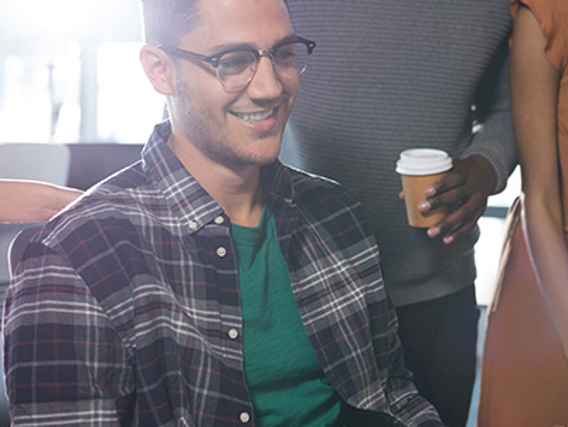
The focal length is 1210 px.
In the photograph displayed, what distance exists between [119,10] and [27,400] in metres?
5.89

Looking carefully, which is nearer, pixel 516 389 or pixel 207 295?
pixel 207 295

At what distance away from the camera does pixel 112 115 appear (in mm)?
7015

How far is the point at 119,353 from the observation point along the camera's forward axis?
1.39 metres

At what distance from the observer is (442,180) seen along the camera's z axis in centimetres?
181

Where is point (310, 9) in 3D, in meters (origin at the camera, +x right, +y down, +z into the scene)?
(0.05, -0.36, 2.15)

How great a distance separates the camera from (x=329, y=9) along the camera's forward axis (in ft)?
7.05

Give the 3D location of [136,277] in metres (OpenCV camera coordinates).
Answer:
(-0.17, 0.07, 1.43)

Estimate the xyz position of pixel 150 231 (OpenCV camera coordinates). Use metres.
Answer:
(-0.16, 0.02, 1.49)

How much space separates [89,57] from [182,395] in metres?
5.83

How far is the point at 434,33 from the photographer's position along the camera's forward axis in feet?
7.05

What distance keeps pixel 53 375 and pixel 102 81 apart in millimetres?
5837

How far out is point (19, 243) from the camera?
147 centimetres

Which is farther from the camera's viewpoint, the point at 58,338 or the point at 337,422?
the point at 337,422

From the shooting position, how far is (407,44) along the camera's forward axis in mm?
2146

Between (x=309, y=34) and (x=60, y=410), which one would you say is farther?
(x=309, y=34)

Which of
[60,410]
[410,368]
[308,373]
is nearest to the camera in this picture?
[60,410]

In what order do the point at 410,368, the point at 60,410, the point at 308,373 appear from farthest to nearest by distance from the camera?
the point at 410,368 > the point at 308,373 > the point at 60,410

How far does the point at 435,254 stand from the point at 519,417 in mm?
319

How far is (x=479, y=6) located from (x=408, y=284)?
51 cm

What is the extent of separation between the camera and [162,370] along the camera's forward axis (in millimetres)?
1426

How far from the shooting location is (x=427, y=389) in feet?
6.23

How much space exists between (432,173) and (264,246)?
0.32 metres
